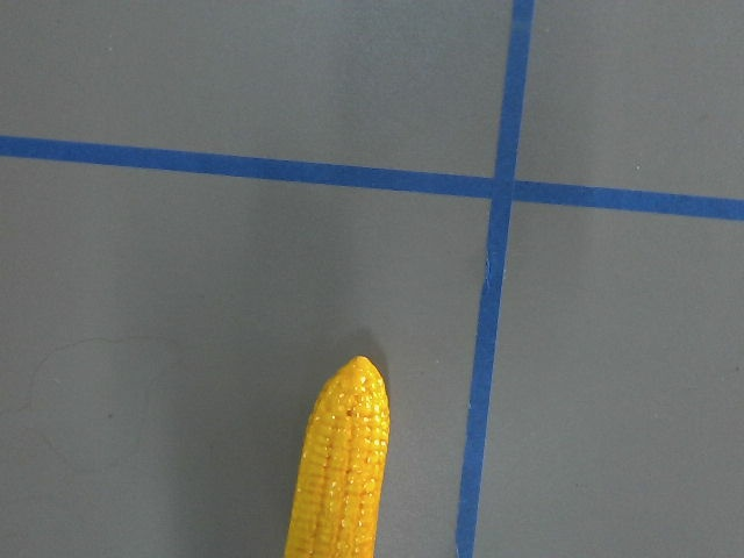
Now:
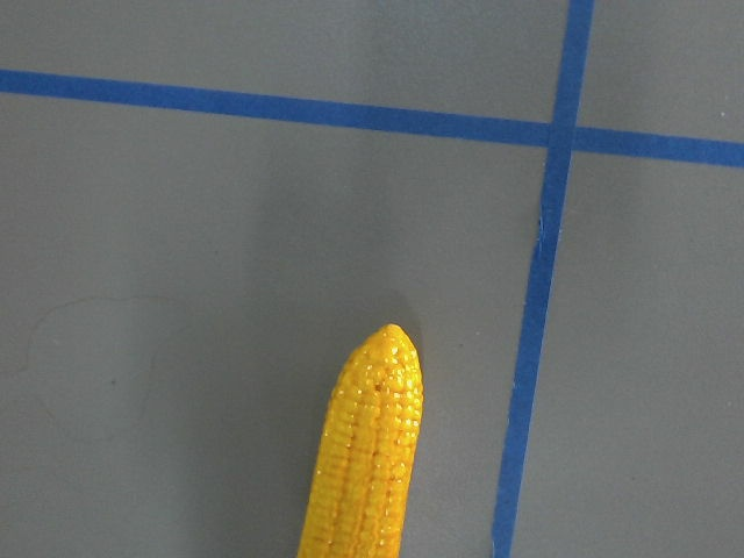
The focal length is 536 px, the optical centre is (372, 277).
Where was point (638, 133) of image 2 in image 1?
[568, 185]
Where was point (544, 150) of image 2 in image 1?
[488, 201]
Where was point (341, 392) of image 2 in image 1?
[317, 418]
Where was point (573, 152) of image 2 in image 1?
[513, 202]
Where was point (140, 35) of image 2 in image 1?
[131, 105]
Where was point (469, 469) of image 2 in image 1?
[433, 482]
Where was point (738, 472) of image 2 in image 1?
[667, 476]
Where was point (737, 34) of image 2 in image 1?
[647, 100]
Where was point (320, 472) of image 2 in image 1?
[300, 490]
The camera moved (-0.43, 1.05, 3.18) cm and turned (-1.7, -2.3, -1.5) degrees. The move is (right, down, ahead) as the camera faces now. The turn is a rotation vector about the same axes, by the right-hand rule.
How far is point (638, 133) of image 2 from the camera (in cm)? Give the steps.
Match in image 1: (568, 185)
Lens distortion: small
Without the rotation = (568, 185) rotated by (1.7, 2.3, 1.5) degrees = (597, 173)
Parallax in x = 597 − 638 = -41 px
Pixels from centre = 597 − 372 = 225 px
Depth = (focal length × move right − pixels from centre × move ahead) / parallax = (536 × (-0.43) − 225 × 3.18) / (-41) = (-230.48 − 715.5) / (-41) = -945.98 / (-41) = 23.1 cm
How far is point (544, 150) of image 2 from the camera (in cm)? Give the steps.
Match in image 1: (488, 201)
Lens distortion: small
Without the rotation = (488, 201) rotated by (1.7, 2.3, 1.5) degrees = (514, 187)
Parallax in y = 187 − 150 = 37 px
Pixels from centre = 187 − 277 = -90 px
Depth = (focal length × move down − pixels from centre × move ahead) / parallax = (536 × 1.05 − (-90) × 3.18) / 37 = (562.8 − (-286.2)) / 37 = 849 / 37 = 22.9 cm
